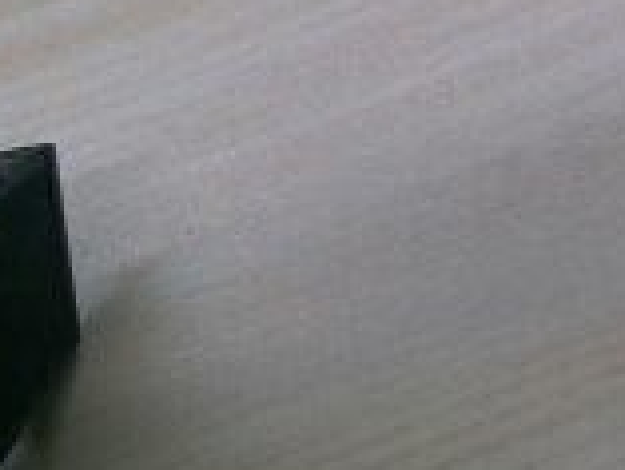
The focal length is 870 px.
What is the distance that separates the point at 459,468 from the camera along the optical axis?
0.096m

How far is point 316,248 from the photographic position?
107mm

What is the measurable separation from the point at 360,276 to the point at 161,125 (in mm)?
33

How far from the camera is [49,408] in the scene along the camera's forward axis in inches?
4.14

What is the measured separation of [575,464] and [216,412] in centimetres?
4.0

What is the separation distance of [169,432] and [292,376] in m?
0.015

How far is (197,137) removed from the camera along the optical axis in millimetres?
113

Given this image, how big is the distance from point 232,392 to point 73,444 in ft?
0.061

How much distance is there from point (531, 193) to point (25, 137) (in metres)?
0.066

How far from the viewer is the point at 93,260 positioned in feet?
0.361

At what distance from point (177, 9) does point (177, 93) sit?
1.3 centimetres

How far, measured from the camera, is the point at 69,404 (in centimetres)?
10.5

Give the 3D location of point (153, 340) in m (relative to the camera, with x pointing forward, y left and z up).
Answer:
(0.106, 0.018, -0.012)

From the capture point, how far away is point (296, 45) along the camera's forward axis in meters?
0.116

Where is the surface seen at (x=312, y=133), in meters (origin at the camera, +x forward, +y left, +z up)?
(0.112, 0.000, 0.013)

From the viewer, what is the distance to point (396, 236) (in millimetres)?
106

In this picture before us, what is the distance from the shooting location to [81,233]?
111 millimetres

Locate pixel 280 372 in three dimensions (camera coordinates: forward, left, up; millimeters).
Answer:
(103, 3, -15)
